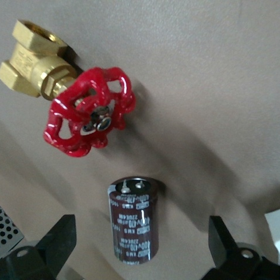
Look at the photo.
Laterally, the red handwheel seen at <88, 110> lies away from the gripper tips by 2.0 centimetres left.
